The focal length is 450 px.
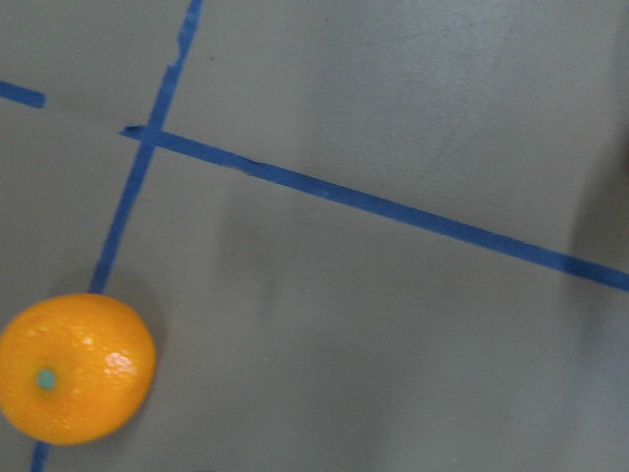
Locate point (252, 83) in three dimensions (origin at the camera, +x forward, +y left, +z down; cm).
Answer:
(27.8, 3.9, -9.3)

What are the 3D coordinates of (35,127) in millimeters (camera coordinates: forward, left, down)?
(284, 175, -67)

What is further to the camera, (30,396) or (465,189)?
(465,189)

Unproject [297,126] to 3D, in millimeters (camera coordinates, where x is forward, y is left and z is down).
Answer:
(274, 11, -65)

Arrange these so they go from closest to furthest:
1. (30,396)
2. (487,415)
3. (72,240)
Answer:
(30,396) → (487,415) → (72,240)

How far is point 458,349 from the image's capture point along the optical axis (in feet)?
0.846

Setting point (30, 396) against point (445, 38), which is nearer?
point (30, 396)

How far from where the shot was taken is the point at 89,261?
274 millimetres

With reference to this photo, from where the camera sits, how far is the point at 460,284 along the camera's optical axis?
261 millimetres

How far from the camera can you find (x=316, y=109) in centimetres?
27.4

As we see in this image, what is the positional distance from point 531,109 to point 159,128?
223 mm

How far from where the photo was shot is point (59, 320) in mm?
223

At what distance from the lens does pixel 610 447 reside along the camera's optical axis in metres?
0.249

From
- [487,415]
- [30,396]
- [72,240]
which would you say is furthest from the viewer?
[72,240]

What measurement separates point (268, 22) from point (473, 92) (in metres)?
0.132

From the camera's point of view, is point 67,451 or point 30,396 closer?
point 30,396

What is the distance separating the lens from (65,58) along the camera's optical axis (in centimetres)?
28.7

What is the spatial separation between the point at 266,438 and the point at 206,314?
0.079 meters

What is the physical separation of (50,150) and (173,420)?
0.593 feet

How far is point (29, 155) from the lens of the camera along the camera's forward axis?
0.927ft

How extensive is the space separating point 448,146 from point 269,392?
17.8 centimetres

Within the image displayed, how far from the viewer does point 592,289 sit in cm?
25.6

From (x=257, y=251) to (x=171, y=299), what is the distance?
59 millimetres
